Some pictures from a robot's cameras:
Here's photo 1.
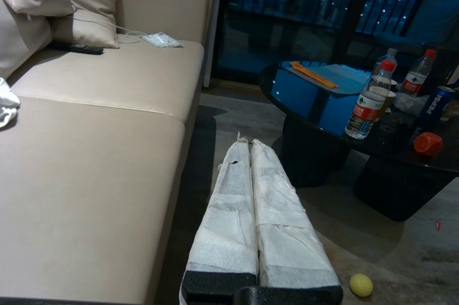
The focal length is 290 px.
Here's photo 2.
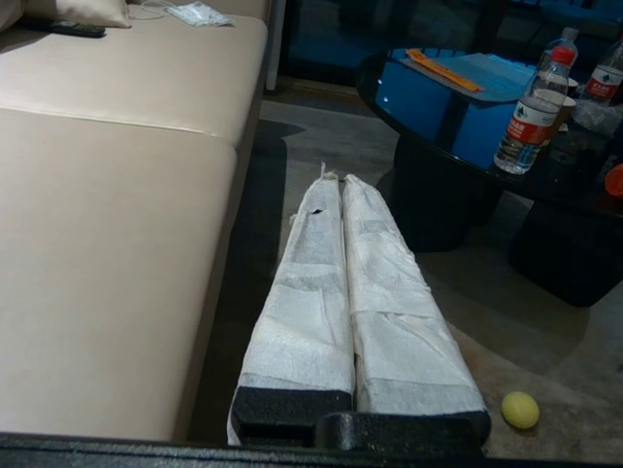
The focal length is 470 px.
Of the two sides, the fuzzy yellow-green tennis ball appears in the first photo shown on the right.
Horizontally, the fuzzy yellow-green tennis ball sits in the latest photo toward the right.
